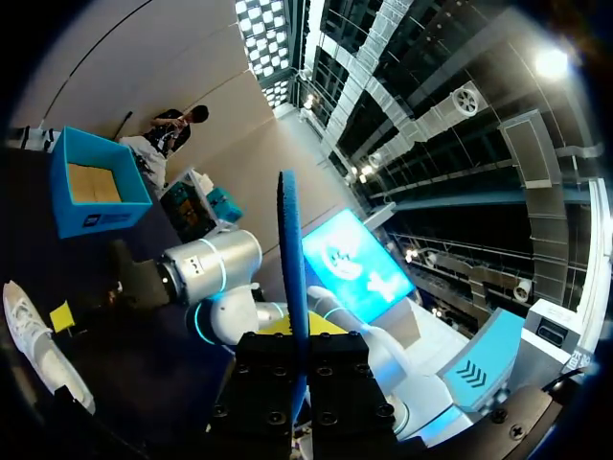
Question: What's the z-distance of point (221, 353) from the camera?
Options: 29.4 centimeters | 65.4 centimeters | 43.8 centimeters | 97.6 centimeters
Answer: 65.4 centimeters

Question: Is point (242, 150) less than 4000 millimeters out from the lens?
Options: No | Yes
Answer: Yes

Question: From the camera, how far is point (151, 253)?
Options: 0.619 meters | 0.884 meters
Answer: 0.619 meters

